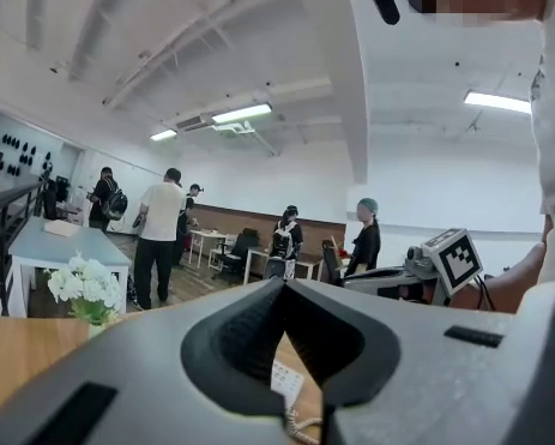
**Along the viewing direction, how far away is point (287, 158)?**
Roughly 382 cm.

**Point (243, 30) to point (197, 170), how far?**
Around 407 cm.

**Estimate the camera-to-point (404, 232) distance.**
It's 278 cm away.

